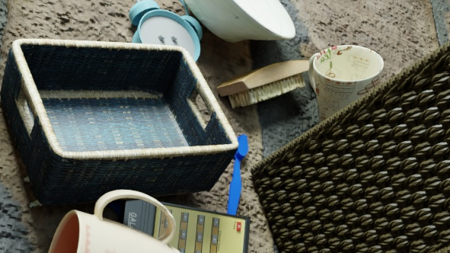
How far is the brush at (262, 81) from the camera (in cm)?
82.7
